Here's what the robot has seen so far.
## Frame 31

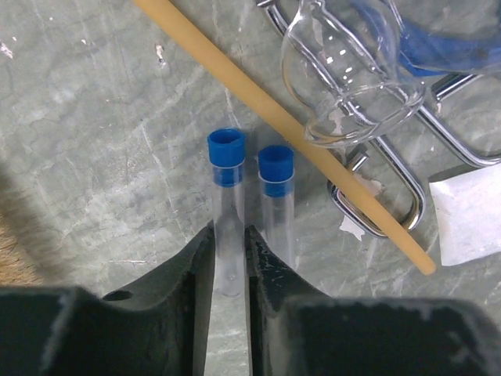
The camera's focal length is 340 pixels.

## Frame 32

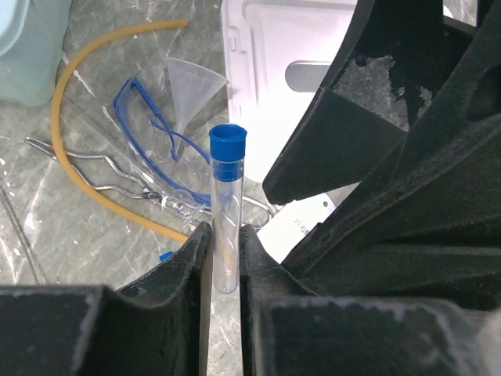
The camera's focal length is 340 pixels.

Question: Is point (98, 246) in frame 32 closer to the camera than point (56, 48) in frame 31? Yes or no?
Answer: No.

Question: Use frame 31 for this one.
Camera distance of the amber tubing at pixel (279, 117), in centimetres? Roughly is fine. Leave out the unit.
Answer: 12

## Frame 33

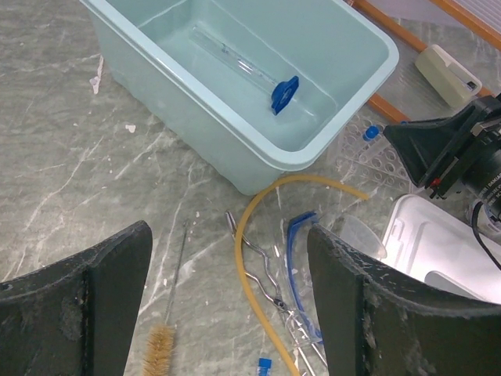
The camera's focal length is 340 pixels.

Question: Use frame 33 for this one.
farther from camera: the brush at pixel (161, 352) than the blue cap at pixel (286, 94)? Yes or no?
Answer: No.

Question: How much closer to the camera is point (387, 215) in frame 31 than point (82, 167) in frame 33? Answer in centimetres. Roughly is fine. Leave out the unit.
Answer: 24

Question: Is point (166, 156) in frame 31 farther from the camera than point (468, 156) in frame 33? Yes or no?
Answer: No.

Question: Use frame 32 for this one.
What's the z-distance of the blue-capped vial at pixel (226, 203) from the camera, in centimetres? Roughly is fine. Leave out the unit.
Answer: 13

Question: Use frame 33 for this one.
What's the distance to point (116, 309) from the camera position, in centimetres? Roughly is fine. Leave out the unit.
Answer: 11

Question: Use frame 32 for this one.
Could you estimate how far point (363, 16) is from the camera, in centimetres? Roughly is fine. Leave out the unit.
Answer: 12

